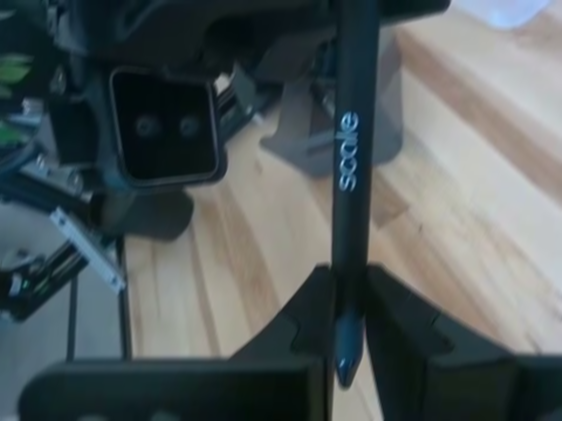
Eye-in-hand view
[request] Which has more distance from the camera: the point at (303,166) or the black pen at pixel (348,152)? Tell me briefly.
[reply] The point at (303,166) sits farther back.
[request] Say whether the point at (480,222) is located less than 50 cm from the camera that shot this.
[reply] yes
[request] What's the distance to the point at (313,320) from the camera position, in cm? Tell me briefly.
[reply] Close to 7.1 cm.
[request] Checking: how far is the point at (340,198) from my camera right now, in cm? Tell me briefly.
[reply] Roughly 9.6 cm from the viewpoint.
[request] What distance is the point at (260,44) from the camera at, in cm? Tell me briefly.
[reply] I'd estimate 13.3 cm.
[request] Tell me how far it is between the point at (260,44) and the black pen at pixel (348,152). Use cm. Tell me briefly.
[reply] ~6.4 cm
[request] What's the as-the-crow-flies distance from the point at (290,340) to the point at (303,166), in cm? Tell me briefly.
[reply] Somewhere around 36.5 cm.
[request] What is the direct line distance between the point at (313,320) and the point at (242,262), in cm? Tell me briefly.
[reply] I get 40.5 cm.
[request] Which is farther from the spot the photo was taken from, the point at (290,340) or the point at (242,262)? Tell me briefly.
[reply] The point at (242,262) is farther.
